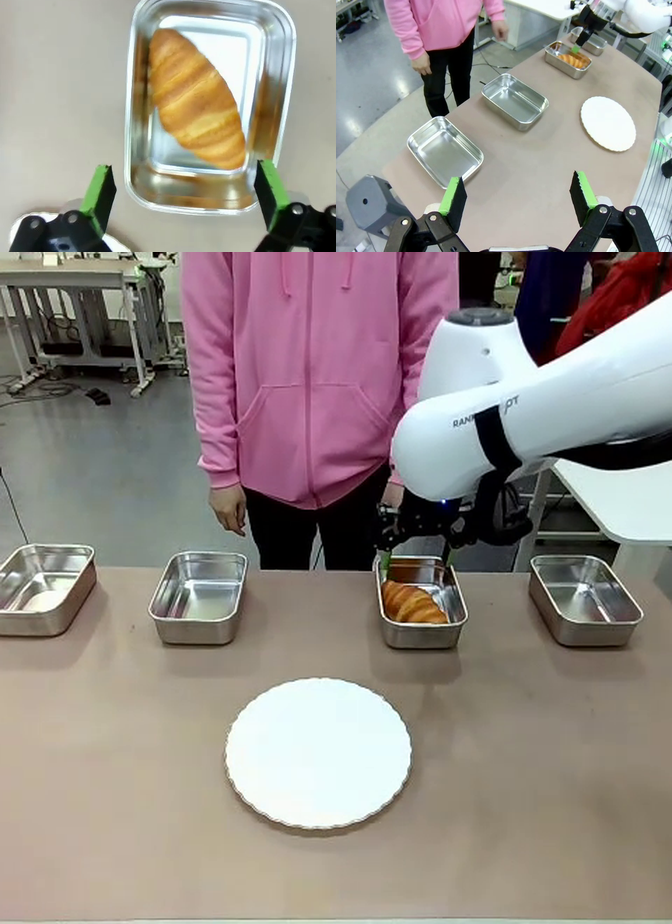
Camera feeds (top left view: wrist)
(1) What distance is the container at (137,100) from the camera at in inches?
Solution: 8.5
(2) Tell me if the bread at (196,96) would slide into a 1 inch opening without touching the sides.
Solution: no
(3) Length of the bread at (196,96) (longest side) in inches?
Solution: 5.6
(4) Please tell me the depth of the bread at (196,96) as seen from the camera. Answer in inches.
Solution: 8.1
